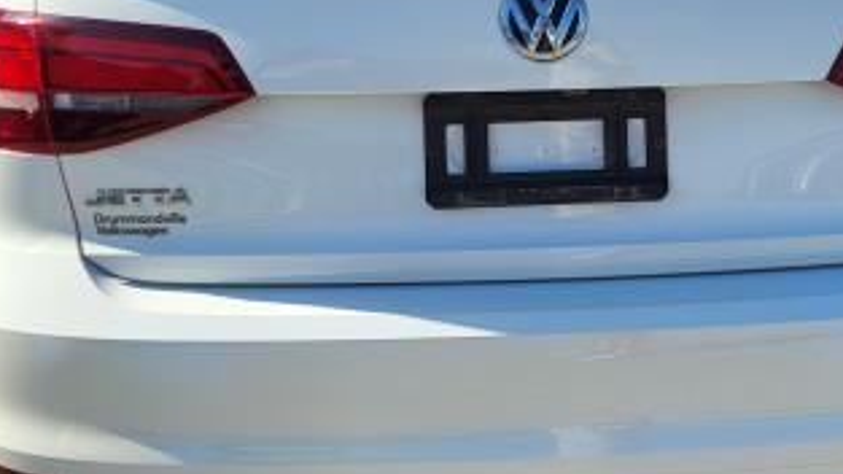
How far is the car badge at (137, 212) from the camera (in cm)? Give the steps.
Endpoints: (84, 208), (190, 208)
True size ≈ 14.3 cm
Size in the image = 190 - 84 = 106 px
Focal length ≈ 1290 px
Distance from the camera = focal length * true size / size in the image = 1290 * 14.3 / 106 = 174.0 cm
